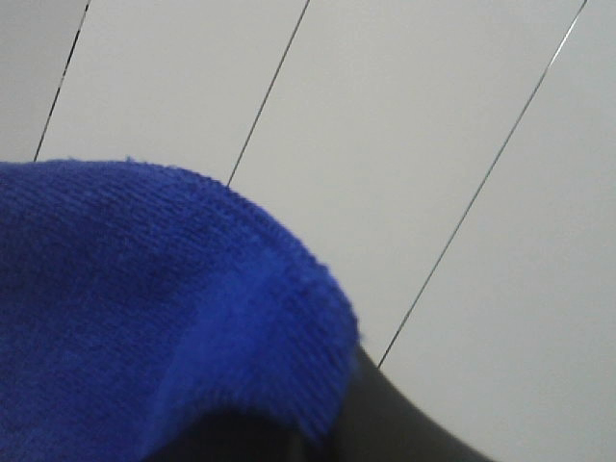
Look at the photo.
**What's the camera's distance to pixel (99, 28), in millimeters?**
822 millimeters

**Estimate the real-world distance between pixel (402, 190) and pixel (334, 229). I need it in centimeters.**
11.9 centimeters

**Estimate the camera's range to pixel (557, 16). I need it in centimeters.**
60.4 centimeters

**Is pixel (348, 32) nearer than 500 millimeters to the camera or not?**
No

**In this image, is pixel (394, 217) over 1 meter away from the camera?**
No

